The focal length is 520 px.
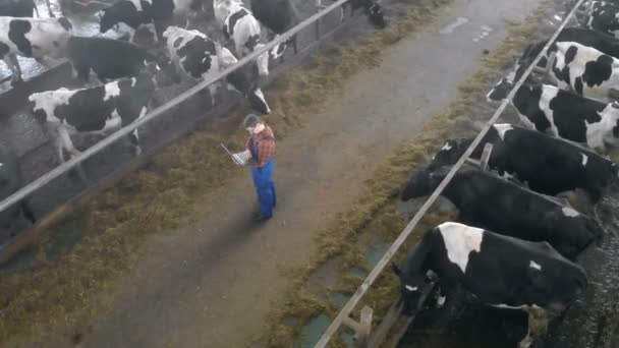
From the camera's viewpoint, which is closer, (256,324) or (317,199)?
(256,324)

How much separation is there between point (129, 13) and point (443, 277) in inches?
337

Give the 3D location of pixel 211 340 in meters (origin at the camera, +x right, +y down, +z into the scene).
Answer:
(-1.13, 1.92, 5.95)

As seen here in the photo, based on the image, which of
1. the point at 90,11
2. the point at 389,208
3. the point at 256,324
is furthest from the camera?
the point at 90,11

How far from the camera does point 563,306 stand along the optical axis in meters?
5.32

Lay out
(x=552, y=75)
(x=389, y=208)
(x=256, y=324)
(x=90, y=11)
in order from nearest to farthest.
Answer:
(x=256, y=324) → (x=389, y=208) → (x=552, y=75) → (x=90, y=11)

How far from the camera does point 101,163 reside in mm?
8328

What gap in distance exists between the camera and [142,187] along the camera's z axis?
7820 mm

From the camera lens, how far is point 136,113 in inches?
322

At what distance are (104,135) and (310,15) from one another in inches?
237

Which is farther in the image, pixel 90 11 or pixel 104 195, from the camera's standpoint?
pixel 90 11

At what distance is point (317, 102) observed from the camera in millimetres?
9766

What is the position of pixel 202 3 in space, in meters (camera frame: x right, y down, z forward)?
(-2.47, -3.92, 11.85)

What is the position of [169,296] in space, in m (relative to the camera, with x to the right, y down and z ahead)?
(-1.75, 1.54, 6.46)

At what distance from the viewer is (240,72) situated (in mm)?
9406

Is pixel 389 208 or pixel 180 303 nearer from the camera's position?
pixel 180 303

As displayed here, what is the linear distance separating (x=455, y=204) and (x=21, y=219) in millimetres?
6037

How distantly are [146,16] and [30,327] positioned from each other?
7.06 meters

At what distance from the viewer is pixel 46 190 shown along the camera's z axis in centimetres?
776

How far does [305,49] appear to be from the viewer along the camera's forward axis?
11016mm

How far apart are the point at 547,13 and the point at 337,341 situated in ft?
34.4

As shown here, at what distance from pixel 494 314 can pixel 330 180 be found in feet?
10.3

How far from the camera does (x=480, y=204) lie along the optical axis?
6.47m
